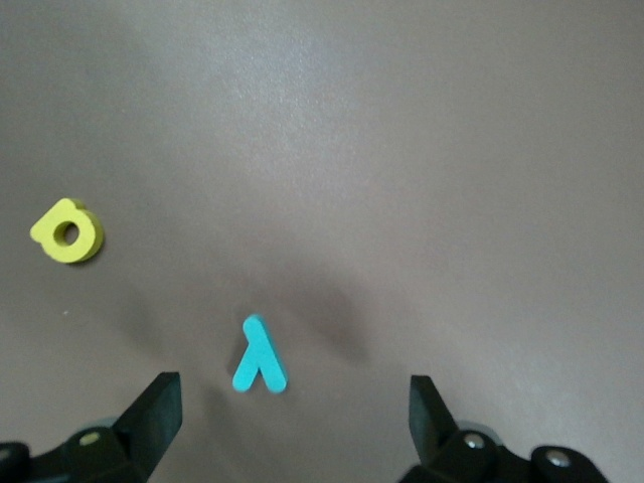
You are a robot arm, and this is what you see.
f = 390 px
Could you estimate how far the spot at (438, 240) is from the camera in mm? Leave out the unit. Answer: 178
Estimate the camera's range to the spot at (108, 452). In mm, please. Leave out the unit. Answer: 101
What is the direct line distance between the spot at (371, 160) and the spot at (480, 107) in mm? Leave out the unit. Answer: 56
I want to know how far the spot at (371, 160) is from the camera. In mm, please. Leave out the unit. Answer: 177
What's the camera's distance to the spot at (480, 107) in mm? Leave out the unit. Answer: 177
Tell me if the spot at (63, 58) is beyond 90 mm from the camera. Answer yes or no. Answer: yes
Please tell me the depth of the spot at (124, 124) as seen from the camera. In mm, please. Leave out the unit. Answer: 175
